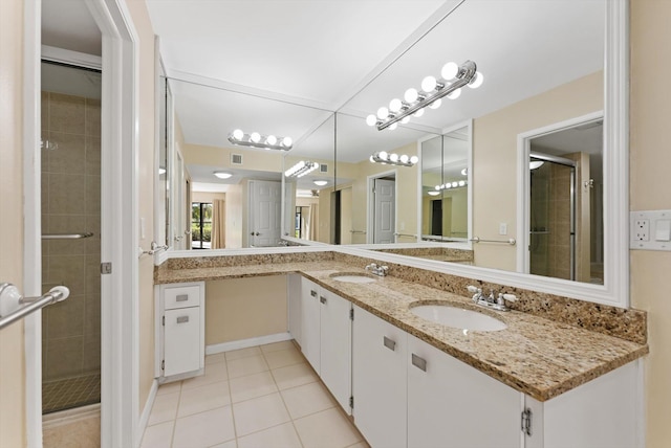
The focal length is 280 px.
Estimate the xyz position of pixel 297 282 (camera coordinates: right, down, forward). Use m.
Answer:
(-0.37, 0.56, 2.73)

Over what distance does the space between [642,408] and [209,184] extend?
3.07 metres

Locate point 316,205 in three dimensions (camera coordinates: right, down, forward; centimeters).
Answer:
(-21, -20, 311)

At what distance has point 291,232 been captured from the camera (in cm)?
304

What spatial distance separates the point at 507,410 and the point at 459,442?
26 centimetres

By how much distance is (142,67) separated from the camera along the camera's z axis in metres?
1.63

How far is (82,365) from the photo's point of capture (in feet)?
7.09

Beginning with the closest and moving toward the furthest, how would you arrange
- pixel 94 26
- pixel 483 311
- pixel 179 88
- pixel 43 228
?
1. pixel 483 311
2. pixel 94 26
3. pixel 43 228
4. pixel 179 88

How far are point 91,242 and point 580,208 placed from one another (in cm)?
308

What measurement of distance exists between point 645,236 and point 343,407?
160 cm

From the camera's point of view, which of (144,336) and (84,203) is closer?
(144,336)

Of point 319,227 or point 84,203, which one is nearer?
point 84,203

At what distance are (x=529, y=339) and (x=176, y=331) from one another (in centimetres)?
215

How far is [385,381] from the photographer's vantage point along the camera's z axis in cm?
130

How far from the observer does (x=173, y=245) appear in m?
2.46

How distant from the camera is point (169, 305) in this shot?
2.02 m

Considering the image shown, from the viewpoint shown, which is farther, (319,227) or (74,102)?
(319,227)

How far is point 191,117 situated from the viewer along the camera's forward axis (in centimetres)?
275

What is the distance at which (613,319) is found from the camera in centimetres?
98

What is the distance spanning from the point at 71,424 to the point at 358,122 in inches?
116

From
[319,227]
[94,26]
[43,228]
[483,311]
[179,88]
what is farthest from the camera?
[319,227]

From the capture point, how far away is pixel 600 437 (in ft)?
2.78

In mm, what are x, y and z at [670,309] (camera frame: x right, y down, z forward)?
(1023, 261, 862)
